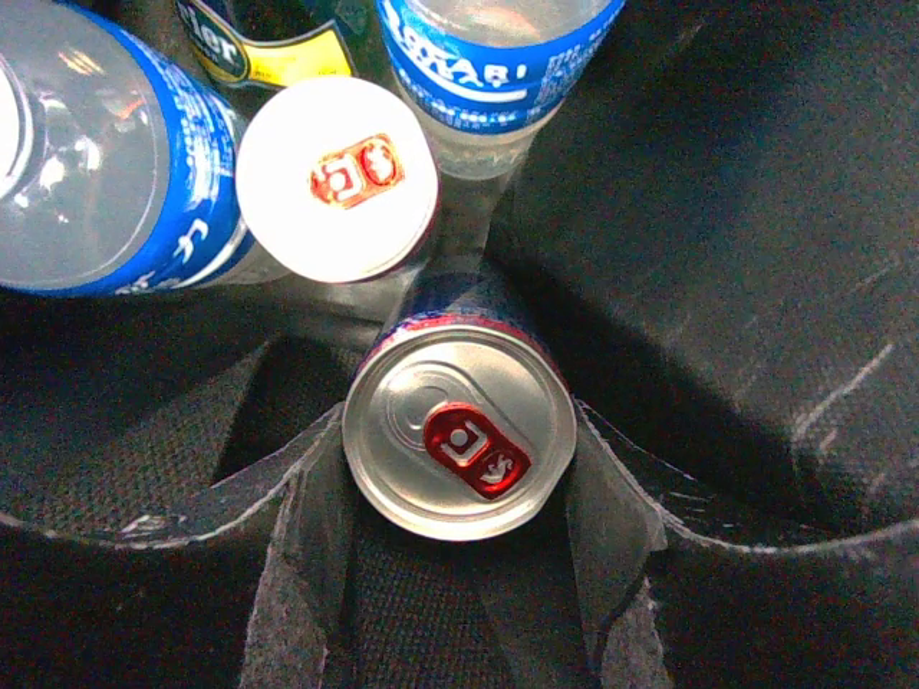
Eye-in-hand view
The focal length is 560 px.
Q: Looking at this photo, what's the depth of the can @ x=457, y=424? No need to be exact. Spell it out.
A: twelve centimetres
